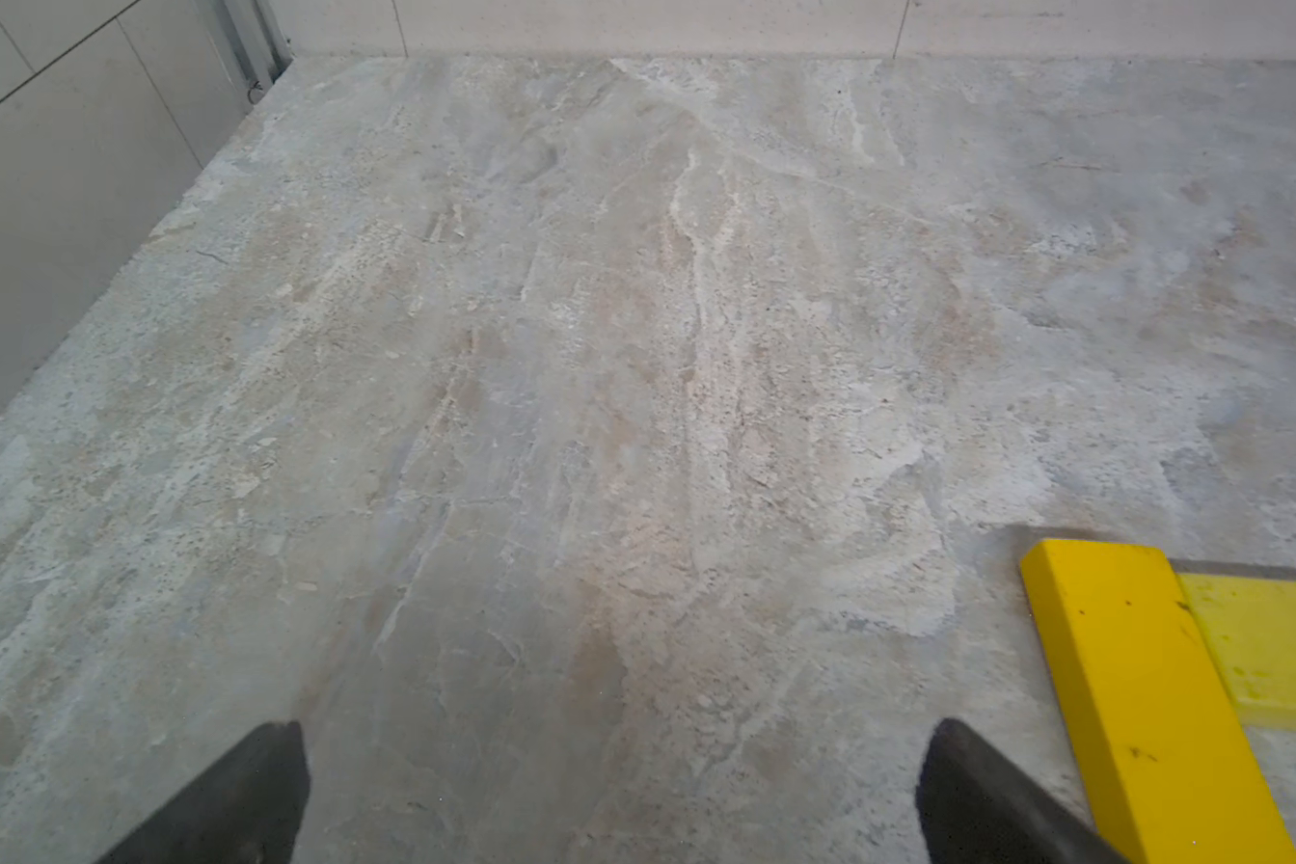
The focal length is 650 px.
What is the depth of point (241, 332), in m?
0.252
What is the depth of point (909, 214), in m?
0.270
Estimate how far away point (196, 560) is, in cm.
18.9
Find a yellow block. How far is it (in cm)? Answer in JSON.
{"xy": [1181, 802], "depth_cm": 13.2}
